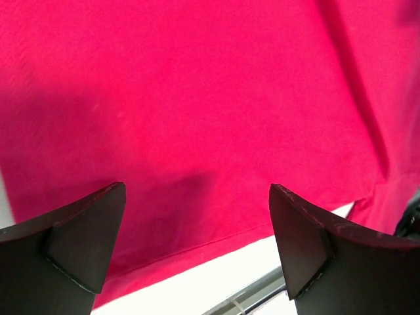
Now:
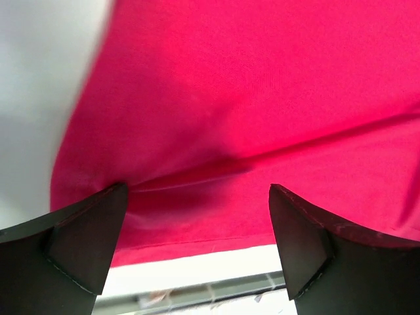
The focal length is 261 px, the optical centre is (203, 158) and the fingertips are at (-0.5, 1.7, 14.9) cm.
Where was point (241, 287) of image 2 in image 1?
[266, 290]
